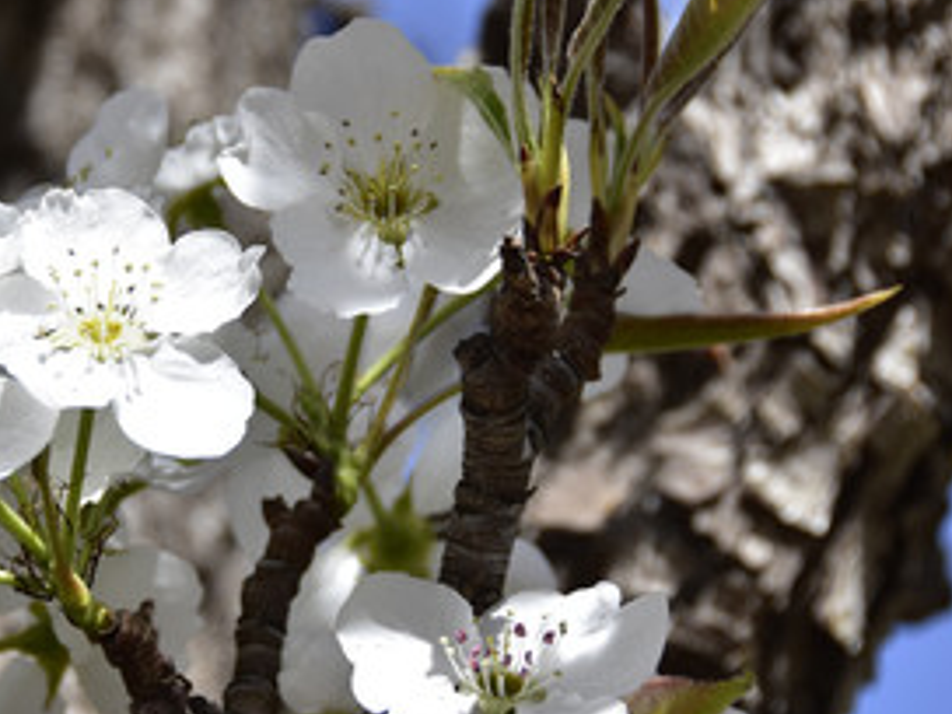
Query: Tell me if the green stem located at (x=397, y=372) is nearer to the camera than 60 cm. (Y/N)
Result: Y
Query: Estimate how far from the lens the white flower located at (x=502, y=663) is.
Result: 28.1 cm
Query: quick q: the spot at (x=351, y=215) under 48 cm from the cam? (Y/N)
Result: Y
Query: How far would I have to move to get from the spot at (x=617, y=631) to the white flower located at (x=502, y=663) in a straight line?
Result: 1.1 cm
